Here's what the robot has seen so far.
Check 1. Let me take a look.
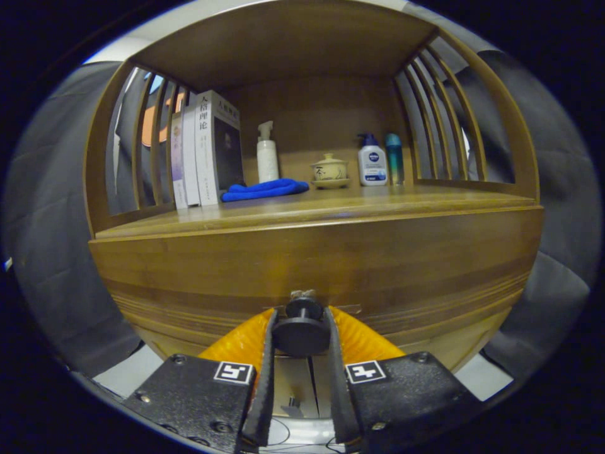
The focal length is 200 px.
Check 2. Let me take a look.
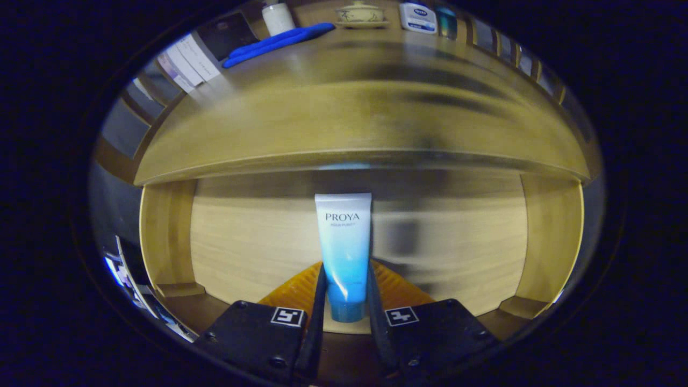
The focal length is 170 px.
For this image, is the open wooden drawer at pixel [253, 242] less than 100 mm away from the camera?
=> Nope.
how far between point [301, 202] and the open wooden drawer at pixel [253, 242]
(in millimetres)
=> 79 mm.
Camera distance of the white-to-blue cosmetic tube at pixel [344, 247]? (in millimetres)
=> 124 mm.
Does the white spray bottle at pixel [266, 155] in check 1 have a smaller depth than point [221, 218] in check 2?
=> Nope.
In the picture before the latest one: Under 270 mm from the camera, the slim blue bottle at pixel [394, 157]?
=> Nope.
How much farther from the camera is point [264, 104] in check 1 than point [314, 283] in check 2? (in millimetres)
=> 354 mm.
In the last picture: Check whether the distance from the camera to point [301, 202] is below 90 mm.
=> Nope.
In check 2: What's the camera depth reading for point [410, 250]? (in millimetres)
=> 143 mm.
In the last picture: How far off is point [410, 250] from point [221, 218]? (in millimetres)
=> 228 mm.
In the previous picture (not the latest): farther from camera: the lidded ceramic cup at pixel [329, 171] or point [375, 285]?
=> The lidded ceramic cup at pixel [329, 171].
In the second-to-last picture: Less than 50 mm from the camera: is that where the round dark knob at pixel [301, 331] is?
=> Nope.
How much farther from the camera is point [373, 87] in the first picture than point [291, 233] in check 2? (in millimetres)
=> 260 mm.
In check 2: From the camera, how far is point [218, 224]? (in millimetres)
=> 179 mm.
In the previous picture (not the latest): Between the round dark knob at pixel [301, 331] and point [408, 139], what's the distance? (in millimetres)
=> 574 mm.
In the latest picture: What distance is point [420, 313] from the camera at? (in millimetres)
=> 58 mm.
